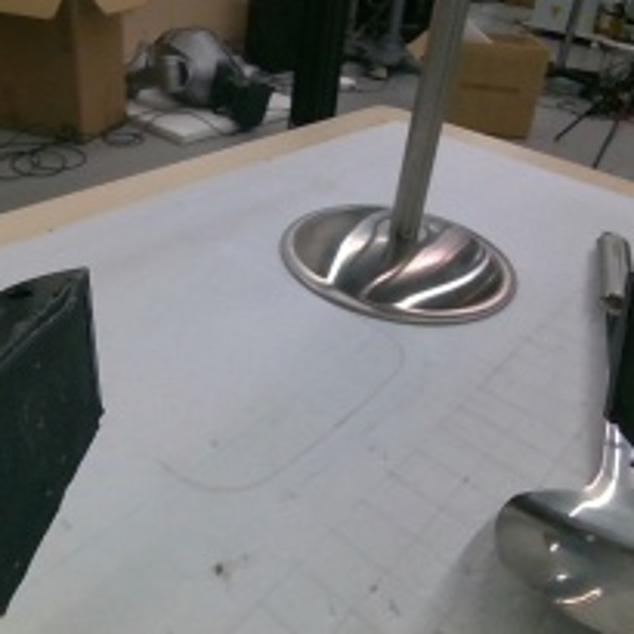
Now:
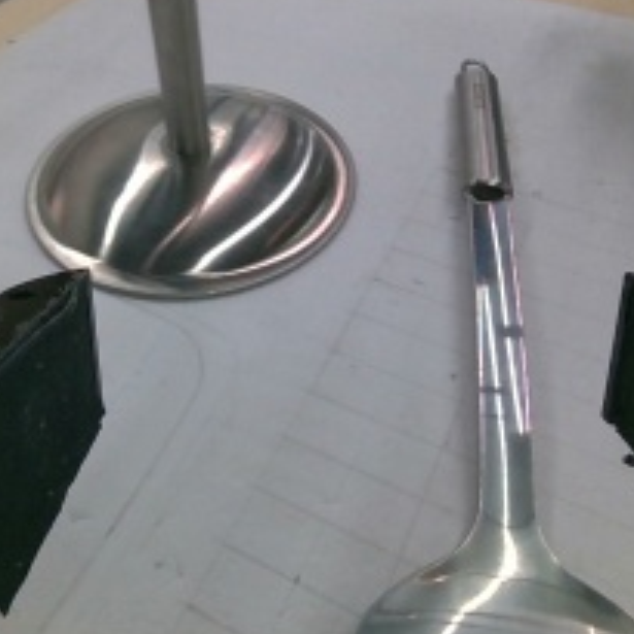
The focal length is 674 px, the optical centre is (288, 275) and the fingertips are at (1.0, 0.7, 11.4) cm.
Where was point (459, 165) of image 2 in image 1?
[596, 289]
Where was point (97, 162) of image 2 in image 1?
[330, 231]
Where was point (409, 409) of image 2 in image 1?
[551, 413]
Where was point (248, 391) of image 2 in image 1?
[434, 377]
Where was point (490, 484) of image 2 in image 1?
[610, 455]
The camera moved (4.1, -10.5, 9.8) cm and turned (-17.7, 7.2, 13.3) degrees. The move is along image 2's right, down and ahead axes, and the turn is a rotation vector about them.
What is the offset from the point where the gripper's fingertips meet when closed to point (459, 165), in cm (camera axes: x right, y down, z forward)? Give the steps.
Match in image 1: (596, 289)
Lens distortion: small
Without the rotation = (596, 289) rotated by (17.7, -7.2, -13.3) degrees = (484, 17)
Shift in y = 17 - 165 = -148 px
Pixels from centre = 17 - 275 = -258 px
Depth = (focal length * move down - pixels from centre * move ahead) / shift = (674 * (-10.5) - (-258) * 9.8) / (-148) = (-7077 - (-2528.4)) / (-148) = -4548.6 / (-148) = 30.7 cm
Right of the camera = (x - centre x) * depth / focal length = (459 - 288) * 30.7 / 674 = 7.8 cm
Down from the camera = (y - centre y) * depth / focal length = (165 - 275) * 30.7 / 674 = -5.0 cm
Offset = (right, down, depth) - fingertips = (7.8, -5.0, 30.7) - (1.0, 0.7, 11.4) = (6.8, -5.7, 19.3) cm
Between the fingers? no
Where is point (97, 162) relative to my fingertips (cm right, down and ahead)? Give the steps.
Match in image 1: (330, 231)
Lens distortion: small
Without the rotation = (330, 231) rotated by (17.7, -7.2, -13.3) degrees = (208, 13)
Shift in y = 13 - 162 = -149 px
Pixels from centre = 13 - 275 = -262 px
Depth = (focal length * move down - pixels from centre * move ahead) / shift = (674 * (-10.5) - (-262) * 9.8) / (-149) = (-7077 - (-2567.6)) / (-149) = -4509.4 / (-149) = 30.3 cm
Right of the camera = (x - centre x) * depth / focal length = (97 - 288) * 30.3 / 674 = -8.6 cm
Down from the camera = (y - centre y) * depth / focal length = (162 - 275) * 30.3 / 674 = -5.1 cm
Offset = (right, down, depth) - fingertips = (-8.6, -5.1, 30.3) - (1.0, 0.7, 11.4) = (-9.6, -5.8, 18.9) cm
Between the fingers? no
